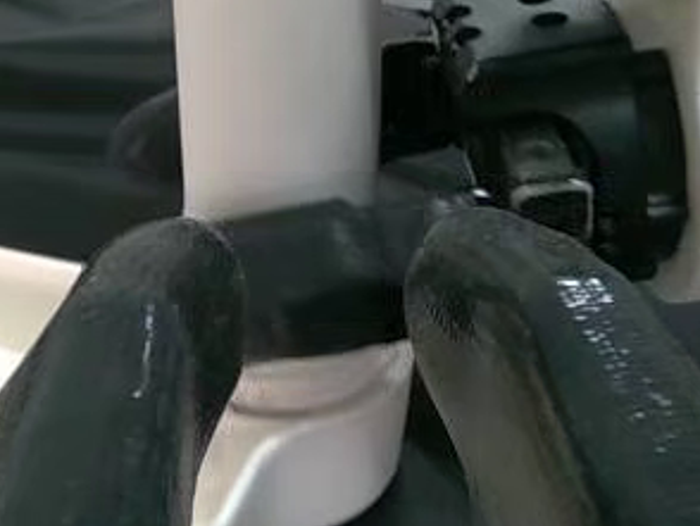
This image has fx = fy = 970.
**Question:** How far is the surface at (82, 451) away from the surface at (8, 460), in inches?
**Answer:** 0.2 inches

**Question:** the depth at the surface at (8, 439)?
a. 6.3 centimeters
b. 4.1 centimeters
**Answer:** a

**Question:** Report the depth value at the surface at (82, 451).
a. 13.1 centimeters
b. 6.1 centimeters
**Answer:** b

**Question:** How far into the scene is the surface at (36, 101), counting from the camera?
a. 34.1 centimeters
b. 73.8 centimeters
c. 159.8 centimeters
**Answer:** a

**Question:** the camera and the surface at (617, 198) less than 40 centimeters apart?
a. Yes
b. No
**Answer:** a

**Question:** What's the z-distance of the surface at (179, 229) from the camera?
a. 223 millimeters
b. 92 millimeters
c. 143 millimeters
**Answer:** b

